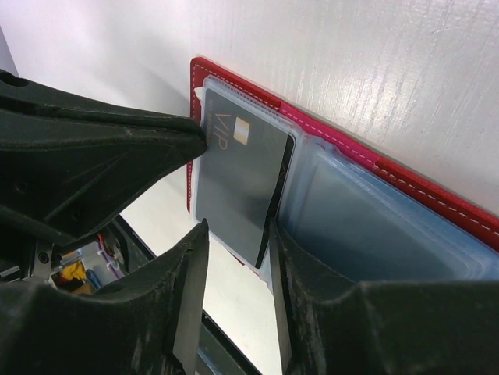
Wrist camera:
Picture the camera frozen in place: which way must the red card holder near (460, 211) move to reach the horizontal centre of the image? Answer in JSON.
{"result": "left"}
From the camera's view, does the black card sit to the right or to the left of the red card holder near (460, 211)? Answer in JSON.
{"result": "left"}
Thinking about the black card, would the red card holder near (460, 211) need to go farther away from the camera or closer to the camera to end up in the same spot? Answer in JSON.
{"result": "farther"}
